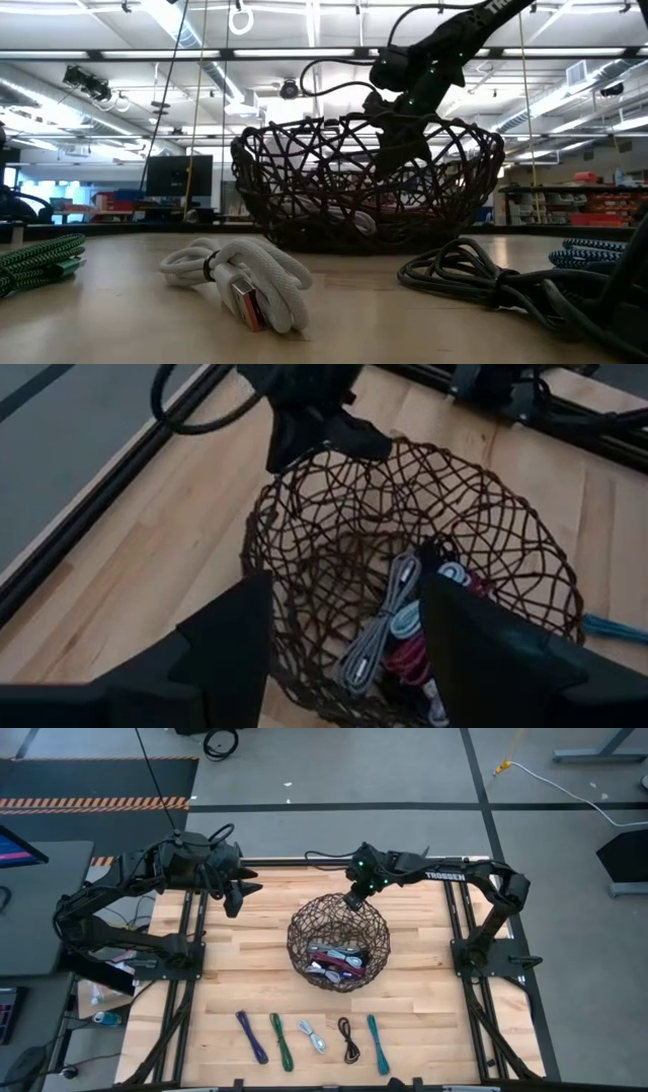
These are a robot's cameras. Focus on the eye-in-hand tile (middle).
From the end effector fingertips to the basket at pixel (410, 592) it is 0.402 m.
